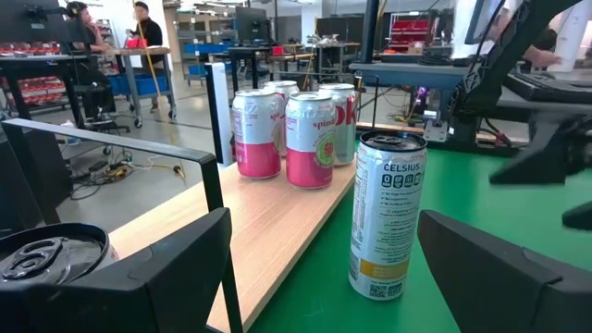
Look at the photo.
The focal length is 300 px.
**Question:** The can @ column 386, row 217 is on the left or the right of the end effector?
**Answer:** Right, no doubt.

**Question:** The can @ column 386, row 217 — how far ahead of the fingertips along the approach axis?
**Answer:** Close to 11.8 cm.

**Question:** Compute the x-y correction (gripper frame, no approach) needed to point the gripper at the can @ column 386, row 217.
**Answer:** Move the gripper 6.0 cm to the right and 6.5 cm down.

